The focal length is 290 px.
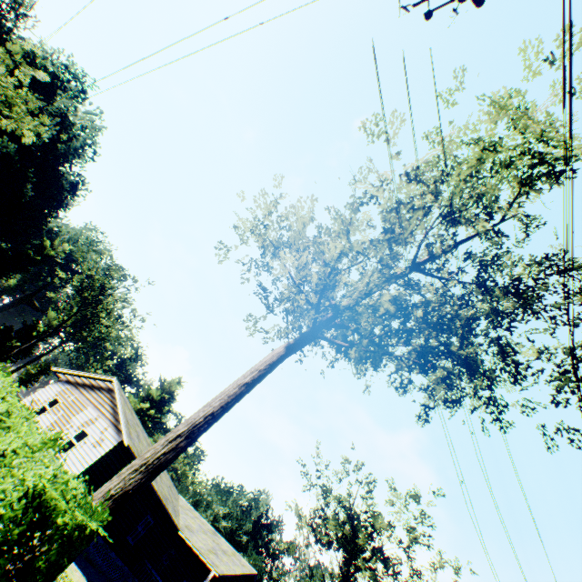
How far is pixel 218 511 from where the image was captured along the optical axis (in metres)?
59.1

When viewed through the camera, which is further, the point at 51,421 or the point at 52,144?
the point at 52,144

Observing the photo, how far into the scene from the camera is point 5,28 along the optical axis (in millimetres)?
53219

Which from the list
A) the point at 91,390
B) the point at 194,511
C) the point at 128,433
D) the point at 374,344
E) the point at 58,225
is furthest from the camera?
the point at 58,225

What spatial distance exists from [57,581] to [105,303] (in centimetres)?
4840

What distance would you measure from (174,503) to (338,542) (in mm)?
17442

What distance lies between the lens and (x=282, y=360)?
32.7ft

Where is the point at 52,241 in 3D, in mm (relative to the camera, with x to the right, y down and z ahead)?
(-58704, -12188, 71562)

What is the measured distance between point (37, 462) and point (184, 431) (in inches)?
149

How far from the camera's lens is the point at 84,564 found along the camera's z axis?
638 inches

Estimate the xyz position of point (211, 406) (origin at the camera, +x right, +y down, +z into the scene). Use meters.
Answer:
(-2.17, 3.14, 7.95)

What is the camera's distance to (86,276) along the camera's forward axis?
5159cm

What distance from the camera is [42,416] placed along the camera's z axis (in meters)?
20.0

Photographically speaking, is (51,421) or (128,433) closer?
(128,433)

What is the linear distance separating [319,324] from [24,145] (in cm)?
5901

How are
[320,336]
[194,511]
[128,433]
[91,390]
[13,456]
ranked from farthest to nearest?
1. [194,511]
2. [91,390]
3. [128,433]
4. [320,336]
5. [13,456]

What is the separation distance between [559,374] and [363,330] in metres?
9.33

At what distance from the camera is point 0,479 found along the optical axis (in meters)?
3.53

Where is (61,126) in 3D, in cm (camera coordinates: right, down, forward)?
(-4328, -3094, 5484)

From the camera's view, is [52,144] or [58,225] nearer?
[52,144]

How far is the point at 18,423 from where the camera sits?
4512 millimetres

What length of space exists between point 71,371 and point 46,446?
74.7ft

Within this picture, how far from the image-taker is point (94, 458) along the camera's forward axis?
16.7 metres
